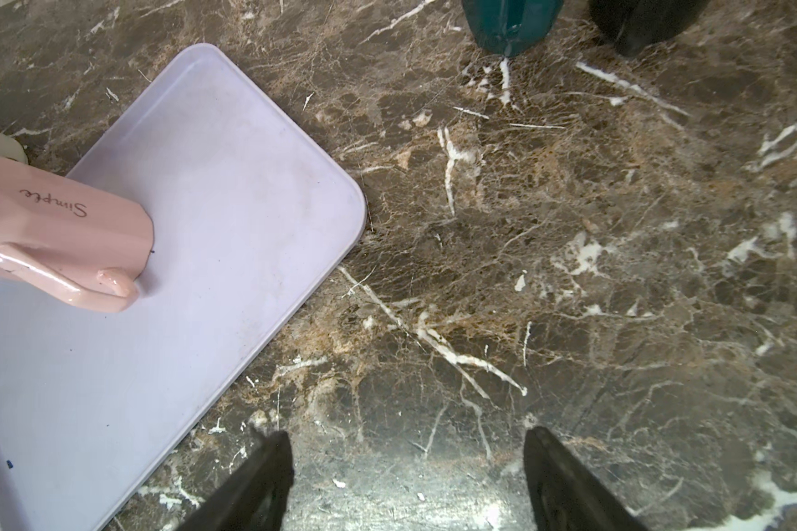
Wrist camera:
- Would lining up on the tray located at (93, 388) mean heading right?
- nope
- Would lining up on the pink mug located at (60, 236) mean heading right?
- nope
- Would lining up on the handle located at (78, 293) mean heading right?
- nope
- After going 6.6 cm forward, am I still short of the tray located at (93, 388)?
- yep
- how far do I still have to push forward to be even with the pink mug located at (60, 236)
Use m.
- Approximately 0.149 m.
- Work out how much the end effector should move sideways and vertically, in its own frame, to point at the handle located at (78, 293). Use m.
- It's 0.249 m left and 0.030 m down in the gripper's frame.
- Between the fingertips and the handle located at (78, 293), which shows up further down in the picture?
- In the picture, the fingertips appear further down.
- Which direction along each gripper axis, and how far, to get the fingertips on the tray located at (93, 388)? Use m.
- The TCP reaches the tray located at (93, 388) after a tool-frame translation of 0.270 m left, 0.114 m down and 0.132 m forward.
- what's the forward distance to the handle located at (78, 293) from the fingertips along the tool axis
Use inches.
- About 5.5 in, forward only.
